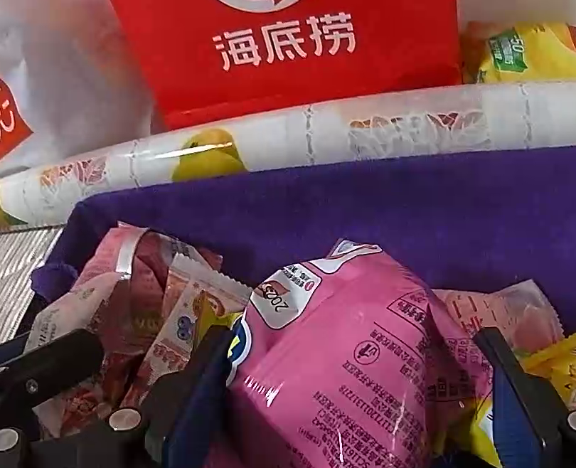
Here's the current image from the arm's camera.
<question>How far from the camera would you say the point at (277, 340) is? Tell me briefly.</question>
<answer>10.4 centimetres or so.</answer>
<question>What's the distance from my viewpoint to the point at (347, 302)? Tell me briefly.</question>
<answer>I'd say 10.3 centimetres.</answer>
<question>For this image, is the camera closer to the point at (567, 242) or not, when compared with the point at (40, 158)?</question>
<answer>Yes</answer>
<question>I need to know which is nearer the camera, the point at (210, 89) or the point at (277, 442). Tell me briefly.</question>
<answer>The point at (277, 442) is closest.</answer>
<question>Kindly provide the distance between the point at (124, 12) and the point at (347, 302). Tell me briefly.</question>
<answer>I'd say 26.7 centimetres.</answer>
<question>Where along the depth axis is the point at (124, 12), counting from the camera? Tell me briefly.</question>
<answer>Estimated at 26.3 centimetres.</answer>
